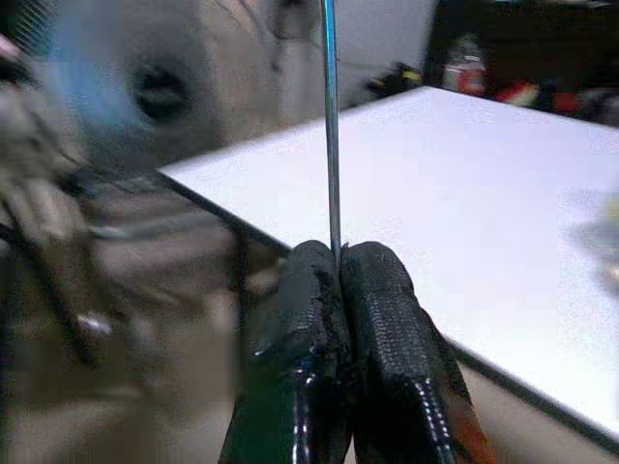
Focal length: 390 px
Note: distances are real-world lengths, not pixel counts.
- What's the spatial distance between pixel (207, 110) and pixel (372, 365)? A rough figure will do. Tell me briefly.
- The distance is about 81cm.
- Not the pixel distance, the real one: how far is pixel (64, 141) from pixel (179, 59)? A rough figure will do. Tell me briefly.
- Just about 28cm.
- pixel (539, 363) further than 20cm from cam
(yes/no)
- Yes.
- Along the viewing direction, how far away is pixel (179, 59)? A rough figure will do. Tell me briefly.
- That's 73cm.
